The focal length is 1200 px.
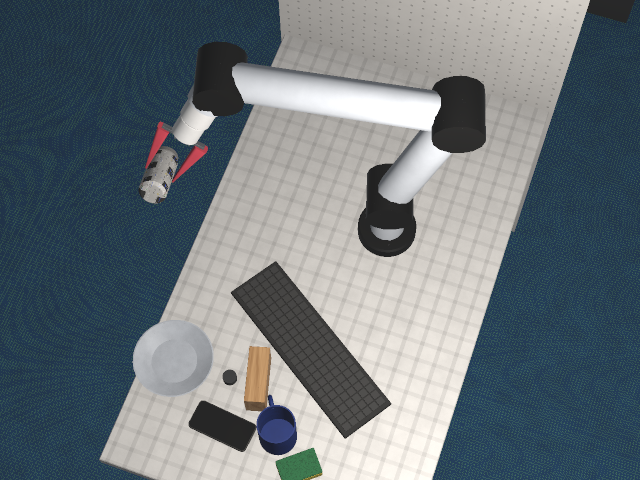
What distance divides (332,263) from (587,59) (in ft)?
4.883

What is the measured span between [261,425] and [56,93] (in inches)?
65.30

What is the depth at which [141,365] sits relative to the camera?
2.698 meters

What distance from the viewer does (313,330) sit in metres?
2.727

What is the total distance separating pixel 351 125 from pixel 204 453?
88.9 cm

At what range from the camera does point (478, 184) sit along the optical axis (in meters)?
2.896

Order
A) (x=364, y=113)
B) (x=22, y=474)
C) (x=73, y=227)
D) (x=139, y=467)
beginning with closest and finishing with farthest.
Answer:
(x=364, y=113), (x=139, y=467), (x=22, y=474), (x=73, y=227)

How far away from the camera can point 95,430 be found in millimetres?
3375

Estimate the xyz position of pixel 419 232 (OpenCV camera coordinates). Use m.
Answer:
(0.236, -0.018, 2.845)

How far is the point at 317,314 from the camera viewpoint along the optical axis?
2.746 meters

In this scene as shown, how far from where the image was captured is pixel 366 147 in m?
2.942

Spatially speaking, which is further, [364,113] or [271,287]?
[271,287]

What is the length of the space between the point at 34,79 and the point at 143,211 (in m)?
0.608

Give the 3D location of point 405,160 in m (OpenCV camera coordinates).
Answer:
(0.178, -0.166, 2.495)

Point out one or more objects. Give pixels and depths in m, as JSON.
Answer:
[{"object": "block", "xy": [257, 378], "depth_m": 2.623}, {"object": "keyboard", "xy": [311, 349], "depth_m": 2.711}]

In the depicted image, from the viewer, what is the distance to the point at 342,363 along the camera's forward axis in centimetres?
269.4

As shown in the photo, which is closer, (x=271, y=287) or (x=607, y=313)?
(x=271, y=287)

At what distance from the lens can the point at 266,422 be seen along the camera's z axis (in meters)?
2.647
